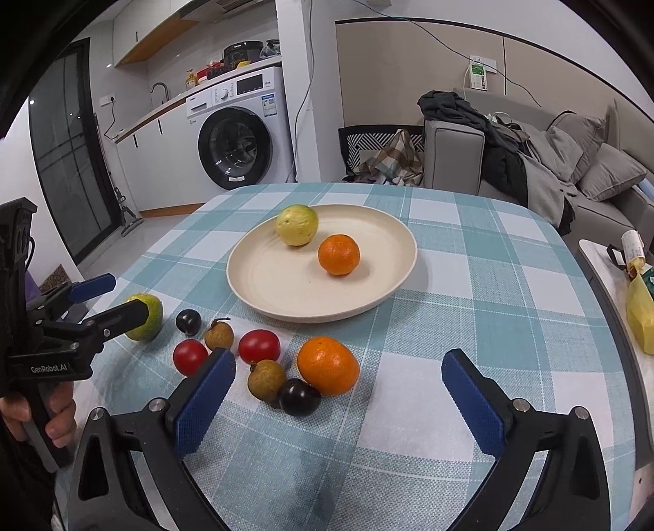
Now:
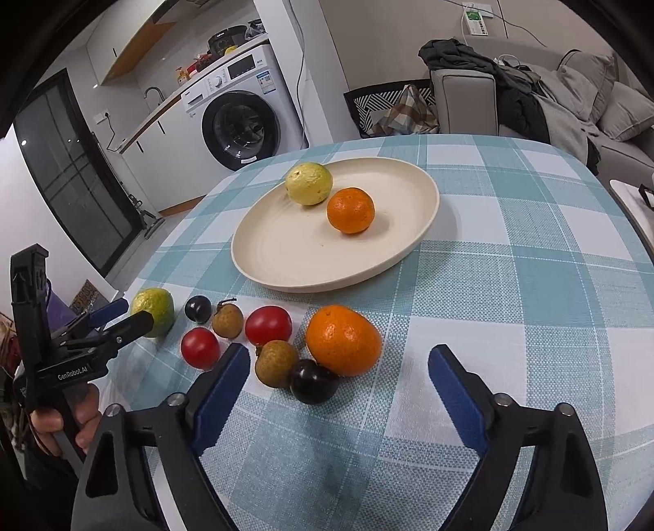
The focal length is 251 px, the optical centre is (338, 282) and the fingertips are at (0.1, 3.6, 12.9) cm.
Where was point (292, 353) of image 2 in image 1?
[281, 372]
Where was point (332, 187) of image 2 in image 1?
[317, 229]
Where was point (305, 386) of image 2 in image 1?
[292, 401]
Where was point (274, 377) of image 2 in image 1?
[266, 392]
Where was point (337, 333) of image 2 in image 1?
[327, 358]
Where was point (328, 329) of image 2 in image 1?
[319, 354]
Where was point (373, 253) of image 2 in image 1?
[355, 295]
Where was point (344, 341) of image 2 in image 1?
[332, 366]
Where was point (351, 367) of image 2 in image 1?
[335, 388]
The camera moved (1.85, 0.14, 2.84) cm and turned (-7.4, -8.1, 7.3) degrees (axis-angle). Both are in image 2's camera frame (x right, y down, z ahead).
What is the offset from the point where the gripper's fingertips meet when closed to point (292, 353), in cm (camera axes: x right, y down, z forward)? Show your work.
Same point in image 1: (281, 372)
Lens distortion: small
Without the rotation = (281, 372) rotated by (7.4, 8.1, -7.3) degrees = (328, 339)
Disparity in x = 328 - 292 = 36 px
Pixels from centre = 328 - 338 = -10 px
Depth = (focal length · move right - pixels from centre · move ahead) / disparity = (251 · 1.85 - (-10) · 2.84) / 36 = (464.35 - (-28.4)) / 36 = 492.75 / 36 = 13.7 cm
Right of the camera ≈ -2.6 cm
Down from the camera ≈ 4.0 cm
From the fingertips = (right, down, depth) - fingertips = (-2.6, 4.0, 13.7) - (0.1, 3.6, 12.9) = (-2.7, 0.4, 0.8) cm
If I closed now, would that point be between the fingertips? maybe
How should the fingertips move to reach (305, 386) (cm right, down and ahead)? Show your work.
Same point in image 1: (292, 401)
Lens distortion: small
Without the rotation = (292, 401) rotated by (7.4, 8.1, -7.3) degrees = (342, 365)
Disparity in x = 342 - 305 = 37 px
Pixels from centre = 342 - 338 = 4 px
Depth = (focal length · move right - pixels from centre · move ahead) / disparity = (251 · 1.85 - 4 · 2.84) / 37 = (464.35 - 11.36) / 37 = 452.99 / 37 = 12.2 cm
Right of the camera ≈ -1.7 cm
Down from the camera ≈ 5.4 cm
From the fingertips = (right, down, depth) - fingertips = (-1.7, 5.4, 12.2) - (0.1, 3.6, 12.9) = (-1.8, 1.8, -0.7) cm
If I closed now, would that point be between the fingertips? maybe
